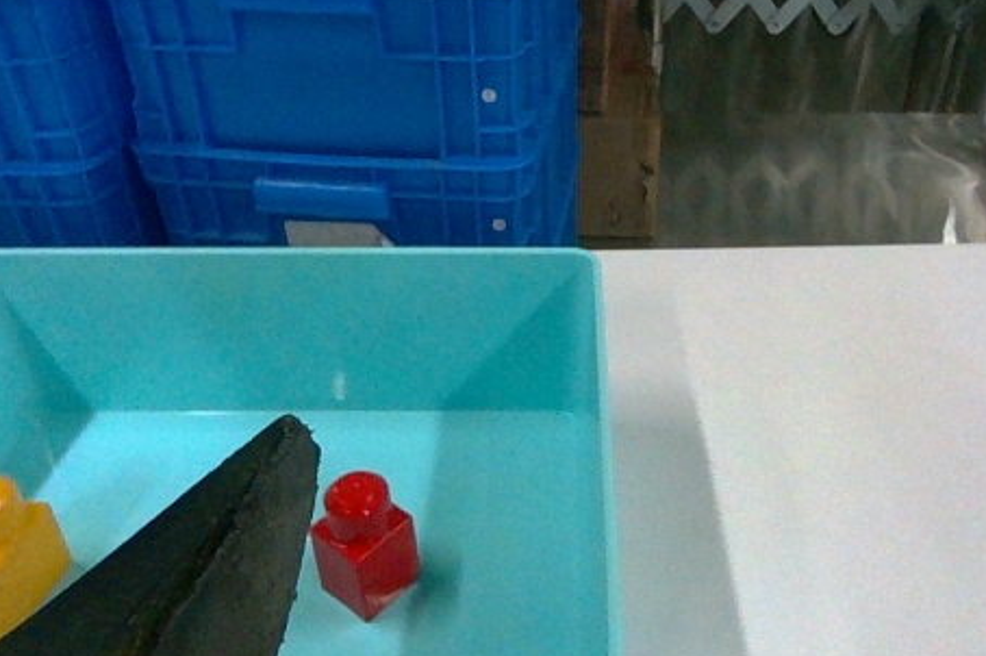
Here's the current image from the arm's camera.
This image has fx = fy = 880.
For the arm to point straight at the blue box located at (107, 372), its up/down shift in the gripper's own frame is 22.4cm down.
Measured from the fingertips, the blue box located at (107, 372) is 45.0cm away.
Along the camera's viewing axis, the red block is 35.2cm out.
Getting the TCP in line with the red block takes 10.1cm to the left and 21.2cm down.
